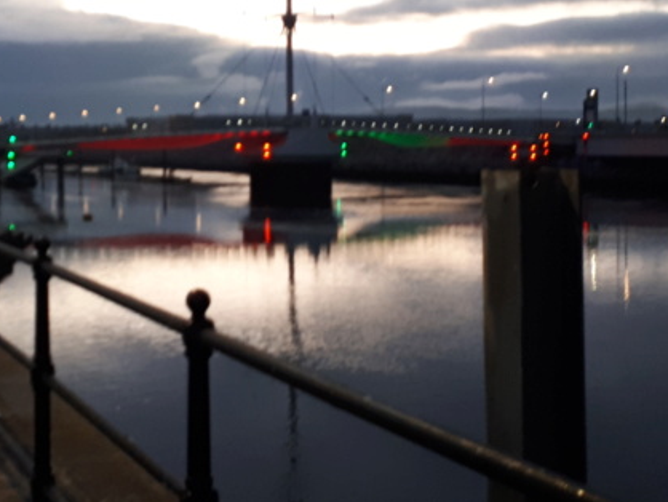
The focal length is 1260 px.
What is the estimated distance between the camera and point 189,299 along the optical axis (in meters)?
3.55

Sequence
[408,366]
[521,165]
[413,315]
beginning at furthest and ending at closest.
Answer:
[413,315]
[408,366]
[521,165]

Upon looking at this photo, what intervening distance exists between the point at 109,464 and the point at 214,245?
159 feet

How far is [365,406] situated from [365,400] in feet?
0.04

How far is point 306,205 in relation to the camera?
78.2m

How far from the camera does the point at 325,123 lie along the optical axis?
7883cm

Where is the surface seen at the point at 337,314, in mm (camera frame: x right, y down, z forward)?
(86, 1641, 33354)

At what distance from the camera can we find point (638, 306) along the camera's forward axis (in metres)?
35.5

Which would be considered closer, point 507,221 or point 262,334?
point 507,221

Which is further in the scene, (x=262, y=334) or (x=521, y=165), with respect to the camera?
(x=262, y=334)

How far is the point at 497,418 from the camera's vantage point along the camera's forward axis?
307 centimetres

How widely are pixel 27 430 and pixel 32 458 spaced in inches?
44.0

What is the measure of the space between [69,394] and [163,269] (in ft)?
130

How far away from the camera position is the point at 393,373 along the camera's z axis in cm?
2493

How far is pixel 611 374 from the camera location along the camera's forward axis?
25.6 metres

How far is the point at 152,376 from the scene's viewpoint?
2318 cm

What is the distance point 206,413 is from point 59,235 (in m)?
60.2

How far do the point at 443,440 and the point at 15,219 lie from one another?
75.5m

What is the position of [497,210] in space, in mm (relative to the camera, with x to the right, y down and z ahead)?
(389, -99, 3030)

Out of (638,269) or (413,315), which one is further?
(638,269)

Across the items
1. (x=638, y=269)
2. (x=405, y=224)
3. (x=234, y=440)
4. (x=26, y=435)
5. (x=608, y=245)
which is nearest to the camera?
(x=26, y=435)

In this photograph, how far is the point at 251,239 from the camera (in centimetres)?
5891

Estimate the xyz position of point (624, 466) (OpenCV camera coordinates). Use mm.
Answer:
(4103, 3034, 18403)
